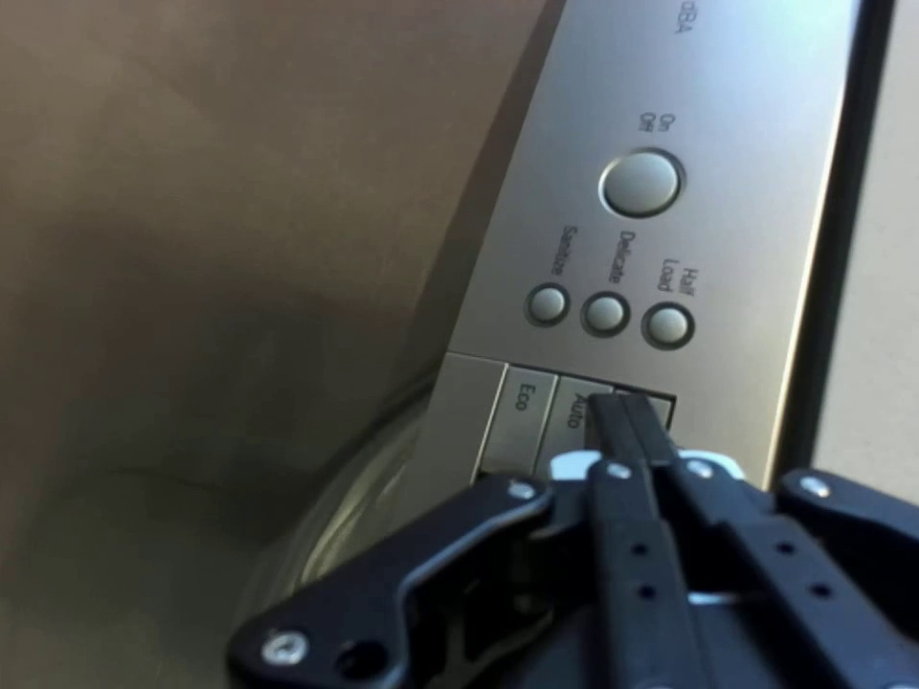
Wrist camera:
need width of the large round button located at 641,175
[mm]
About 21 millimeters
